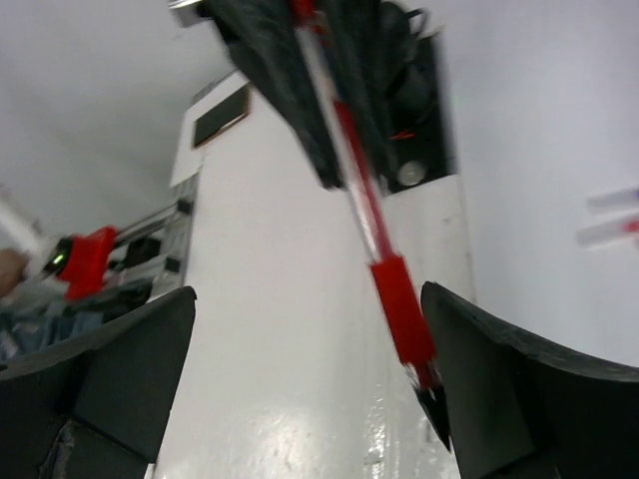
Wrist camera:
distance from camera to the spot at pixel (349, 145)? (in meters) 0.106 m
What's the range from the camera to the spot at pixel (403, 325)? (in meters) 0.106 m
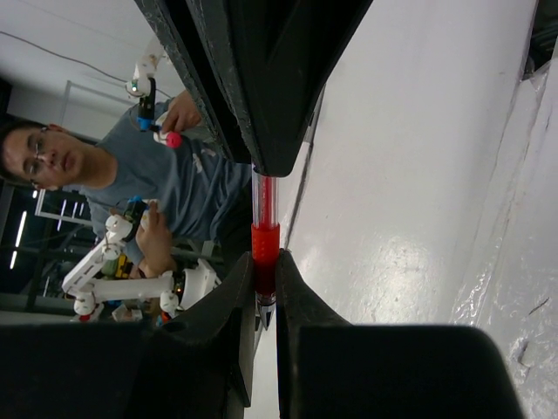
distance from camera to the spot at pixel (367, 319)? (in meters) 0.406 m
What's the range from the camera to the spot at pixel (57, 51)? (in meters) 2.678 m
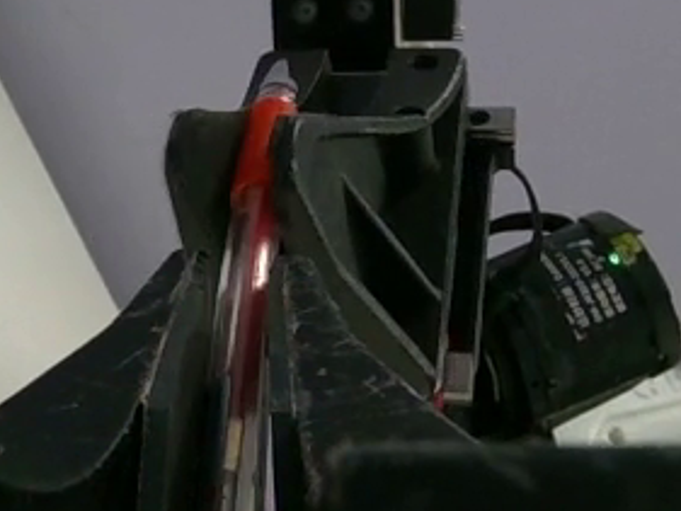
distance from camera to the spot at pixel (292, 42)? (in meters) 0.298 m
What's the range from the camera to the spot at pixel (432, 270)? (in meters) 0.225 m
